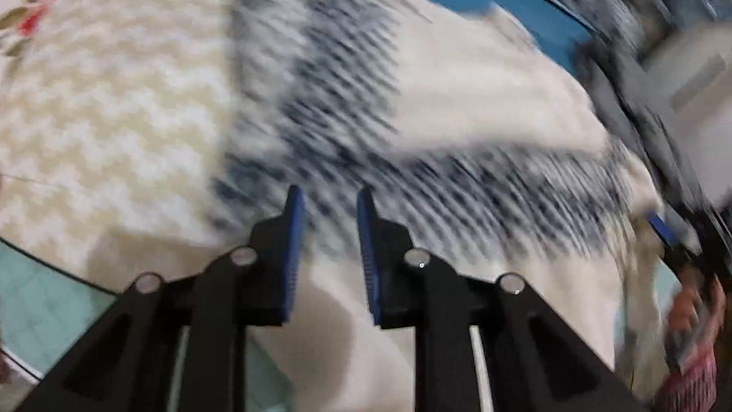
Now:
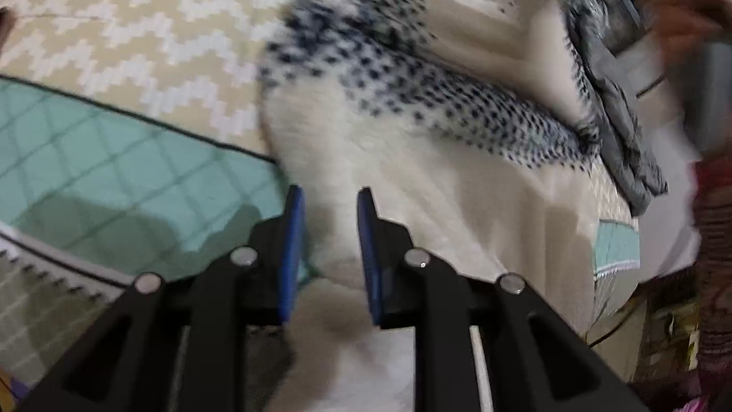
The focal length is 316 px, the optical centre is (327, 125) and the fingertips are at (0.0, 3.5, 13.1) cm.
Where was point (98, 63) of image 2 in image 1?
[70, 237]
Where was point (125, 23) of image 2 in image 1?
[84, 189]
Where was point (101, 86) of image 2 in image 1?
[76, 262]
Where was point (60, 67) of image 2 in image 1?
[42, 240]
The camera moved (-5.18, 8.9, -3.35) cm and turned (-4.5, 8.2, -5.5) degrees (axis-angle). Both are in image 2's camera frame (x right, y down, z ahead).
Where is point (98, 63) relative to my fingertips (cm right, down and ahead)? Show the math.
In image 1: (70, 237)
Lens distortion: too large to triangulate
Depth: about 16.6 cm
Right of the camera: about -15.2 cm
Down from the camera: about -4.1 cm
From the fingertips = (right, down, depth) - fingertips = (-15.2, -4.1, 16.6) - (0.0, 3.5, 13.1) = (-15.2, -7.6, 3.5) cm
Between the fingers? no
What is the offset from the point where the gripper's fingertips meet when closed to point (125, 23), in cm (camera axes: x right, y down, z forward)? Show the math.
In image 1: (84, 189)
Lens distortion: too large to triangulate
Depth: about 18.4 cm
Right of the camera: about -14.5 cm
Down from the camera: about -7.3 cm
From the fingertips = (right, down, depth) - fingertips = (-14.5, -7.3, 18.4) - (0.0, 3.5, 13.1) = (-14.5, -10.8, 5.3) cm
Between the fingers? no
